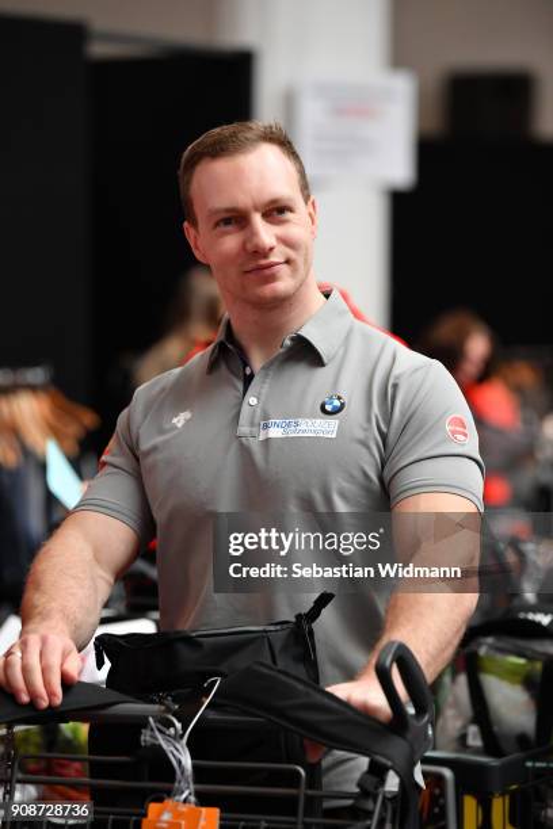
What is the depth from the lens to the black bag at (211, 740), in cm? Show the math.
Opposite edges: (90, 766), (319, 766)
Actual span across the view ~ 27.9 cm
Span in pixels = 319 - 90 = 229 px
Focal length ~ 2320 px
Depth = focal length * actual span / span in pixels = 2320 * 27.9 / 229 = 282.7 cm
